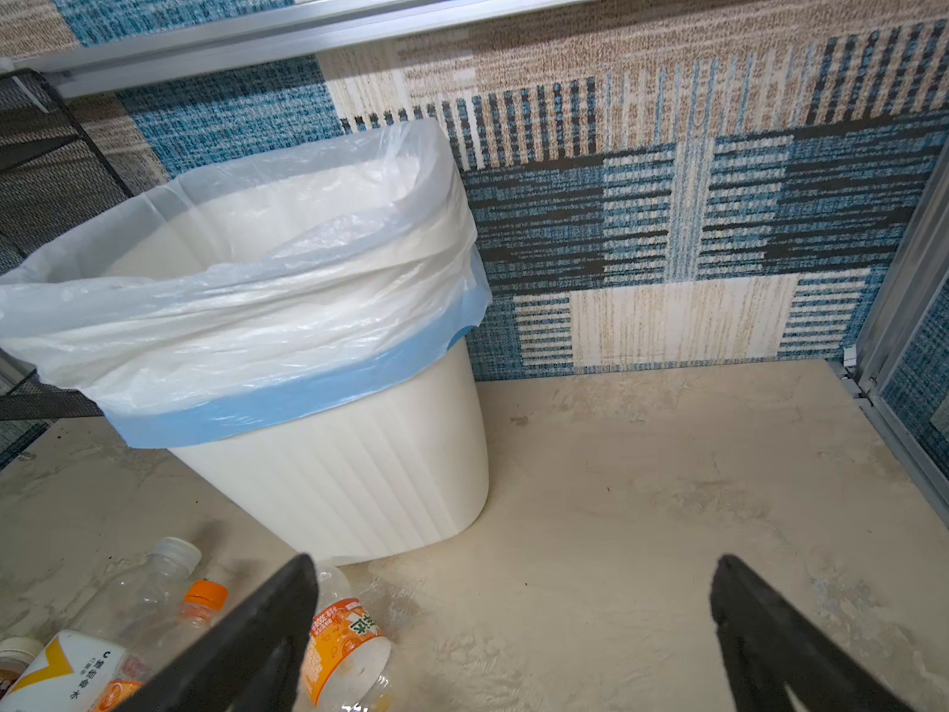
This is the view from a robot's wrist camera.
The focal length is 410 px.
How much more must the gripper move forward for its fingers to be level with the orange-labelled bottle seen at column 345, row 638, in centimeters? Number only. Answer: 11.6
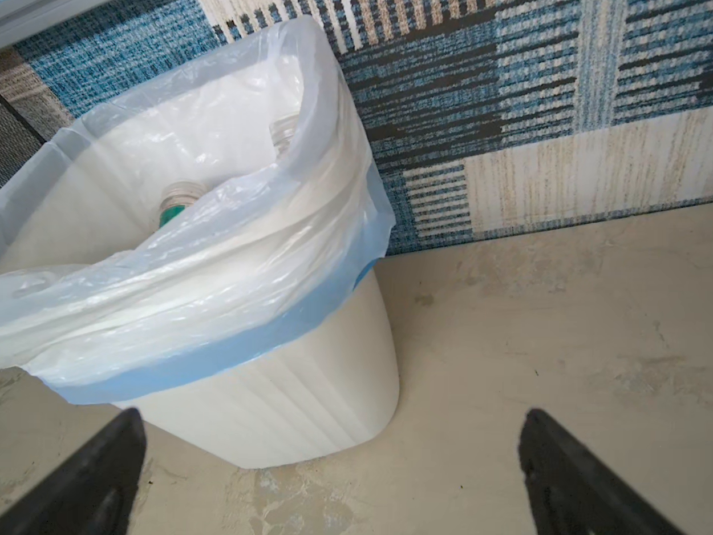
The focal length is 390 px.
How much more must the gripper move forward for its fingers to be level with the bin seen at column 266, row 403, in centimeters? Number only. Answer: 12.3
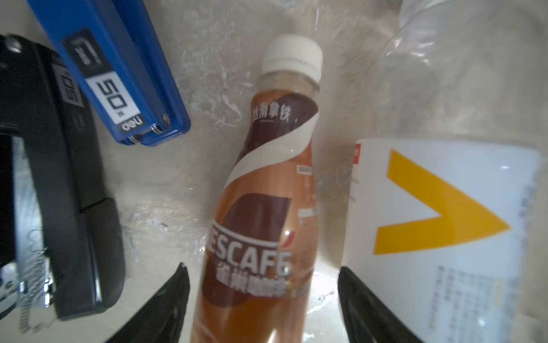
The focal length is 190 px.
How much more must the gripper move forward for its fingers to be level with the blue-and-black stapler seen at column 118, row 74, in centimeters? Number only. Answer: 3.0
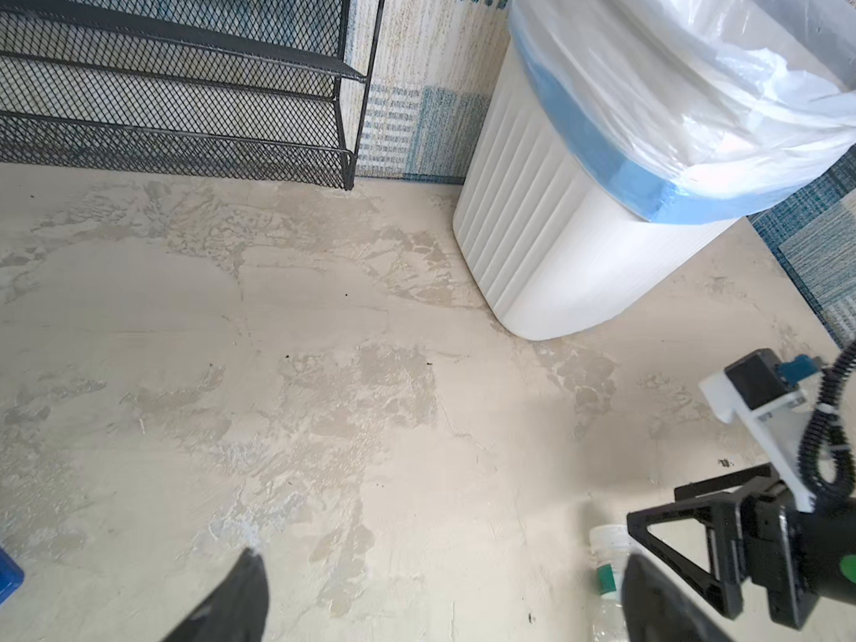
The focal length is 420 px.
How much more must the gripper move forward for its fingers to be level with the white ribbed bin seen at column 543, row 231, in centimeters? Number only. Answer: 29.6
